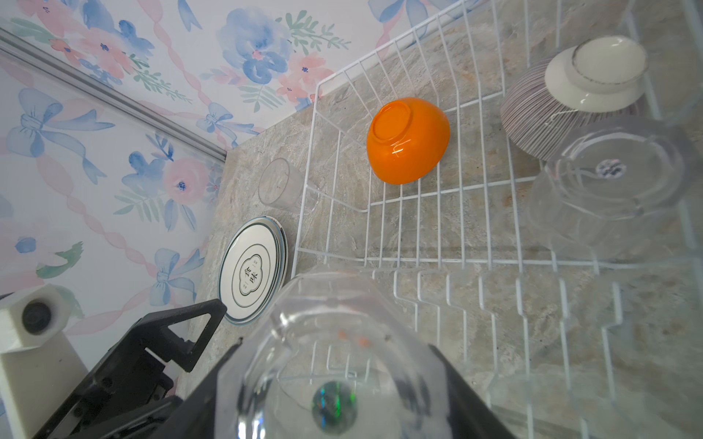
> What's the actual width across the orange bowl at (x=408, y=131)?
10.0 centimetres
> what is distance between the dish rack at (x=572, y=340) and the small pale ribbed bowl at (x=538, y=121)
19.0 centimetres
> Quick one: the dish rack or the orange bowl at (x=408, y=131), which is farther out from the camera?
the orange bowl
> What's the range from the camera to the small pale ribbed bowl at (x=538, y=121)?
22.6 centimetres
